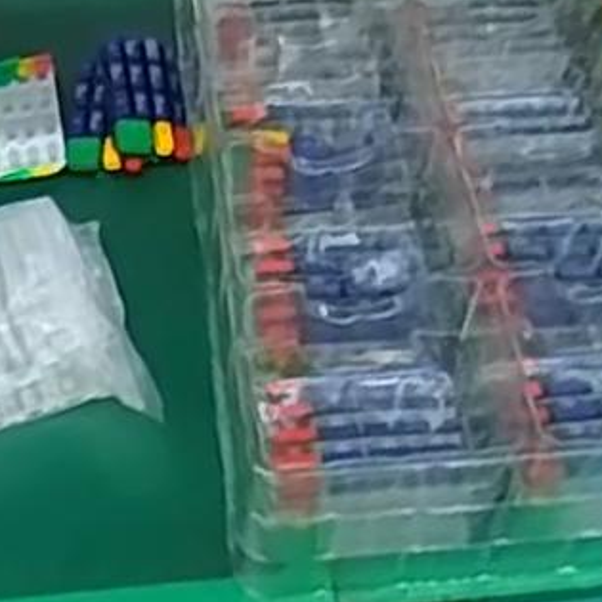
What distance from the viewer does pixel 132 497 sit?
482 millimetres

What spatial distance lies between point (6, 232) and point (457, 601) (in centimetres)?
21.0

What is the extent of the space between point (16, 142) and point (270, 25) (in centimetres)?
12.2

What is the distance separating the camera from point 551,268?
46.8 centimetres

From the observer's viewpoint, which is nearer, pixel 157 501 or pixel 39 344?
pixel 39 344

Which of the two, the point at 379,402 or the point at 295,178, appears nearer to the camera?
the point at 379,402

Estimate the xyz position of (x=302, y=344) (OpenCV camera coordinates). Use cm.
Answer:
(0.0, 1.6, 45.1)

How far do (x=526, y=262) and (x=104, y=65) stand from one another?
0.657ft

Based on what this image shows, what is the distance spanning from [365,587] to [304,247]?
0.415ft

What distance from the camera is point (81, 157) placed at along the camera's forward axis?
1.693ft

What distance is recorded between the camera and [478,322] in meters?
0.430

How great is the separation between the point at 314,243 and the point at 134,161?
9.5 cm

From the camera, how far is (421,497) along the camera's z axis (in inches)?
16.34

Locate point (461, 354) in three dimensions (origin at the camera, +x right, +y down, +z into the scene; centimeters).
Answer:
(5.4, 1.8, 42.8)

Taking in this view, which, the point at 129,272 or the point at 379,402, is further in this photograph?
the point at 129,272

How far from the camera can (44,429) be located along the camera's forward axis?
0.479 metres

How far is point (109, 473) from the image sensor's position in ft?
1.581

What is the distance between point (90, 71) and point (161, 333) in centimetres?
12.6

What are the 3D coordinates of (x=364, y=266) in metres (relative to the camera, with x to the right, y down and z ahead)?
(0.023, -0.013, 0.464)

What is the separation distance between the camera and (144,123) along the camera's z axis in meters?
0.514

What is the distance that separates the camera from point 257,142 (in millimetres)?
493
